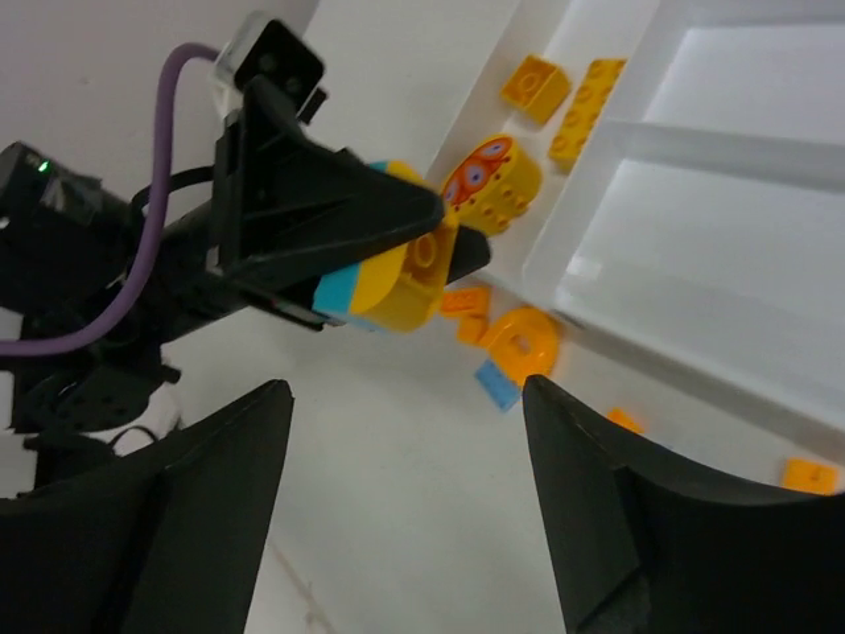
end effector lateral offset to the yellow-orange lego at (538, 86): right by 7.7 centimeters
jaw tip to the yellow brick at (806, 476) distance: 16.2 centimeters
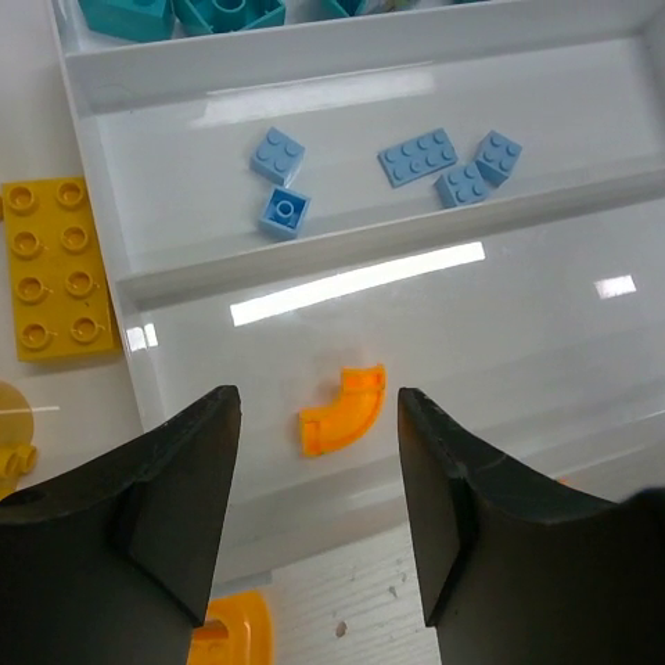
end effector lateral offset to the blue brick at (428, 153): right by 4.1 centimeters
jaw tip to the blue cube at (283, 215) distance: 8.9 centimeters
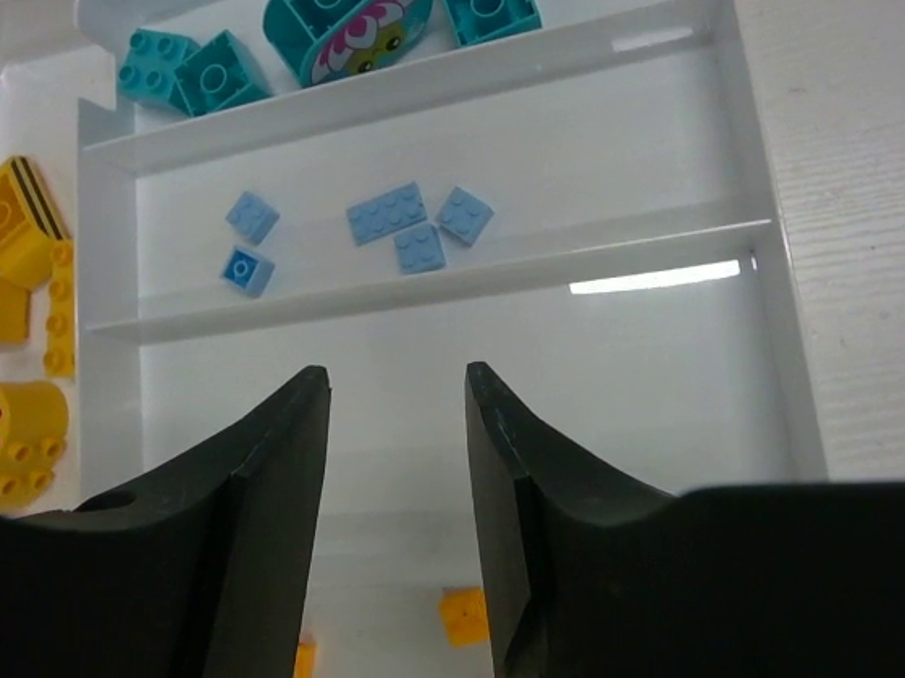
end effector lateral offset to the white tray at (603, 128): right by 7.6 centimeters
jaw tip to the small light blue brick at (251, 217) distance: 14.9 centimeters
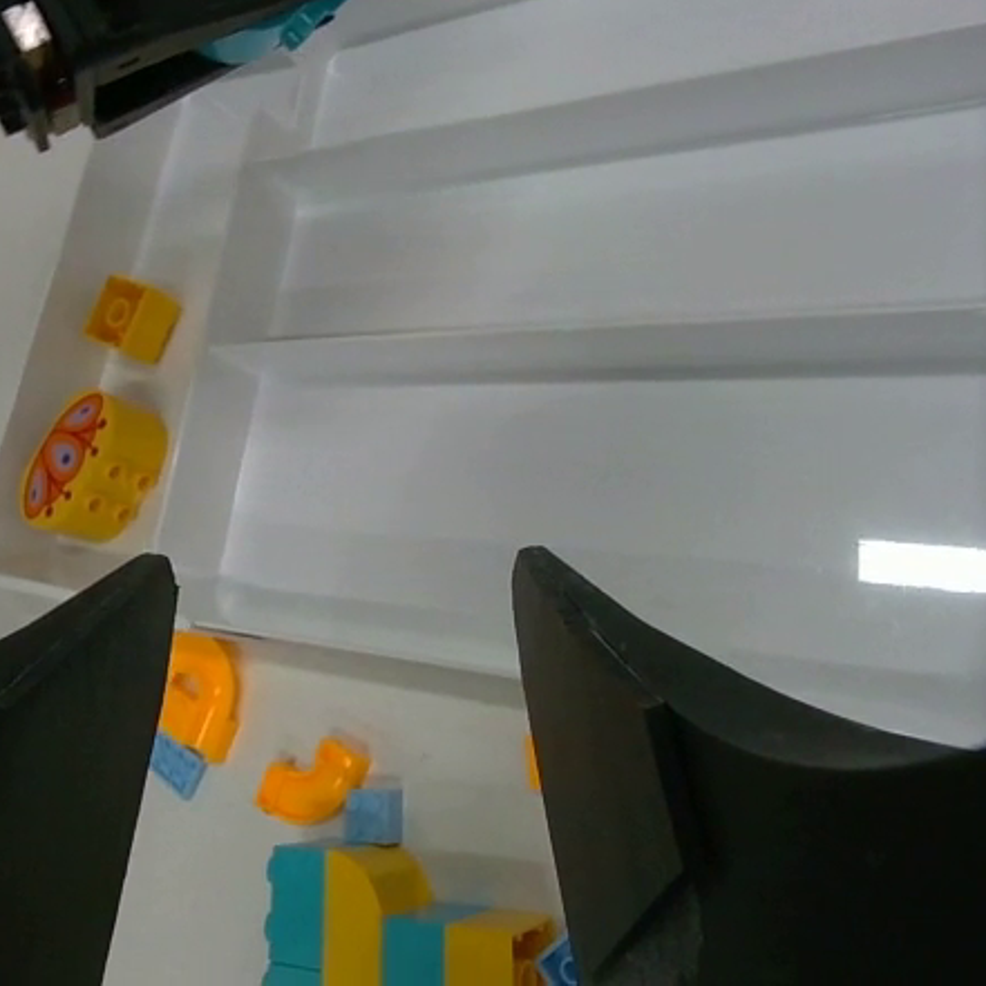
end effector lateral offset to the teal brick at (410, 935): right by 1.5 centimeters
